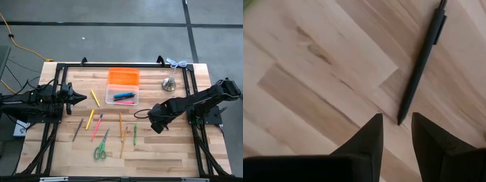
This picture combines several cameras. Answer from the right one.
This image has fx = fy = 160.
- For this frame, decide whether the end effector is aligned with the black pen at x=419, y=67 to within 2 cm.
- No.
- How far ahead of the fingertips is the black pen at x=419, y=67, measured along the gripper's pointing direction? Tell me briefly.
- Roughly 7.8 cm.
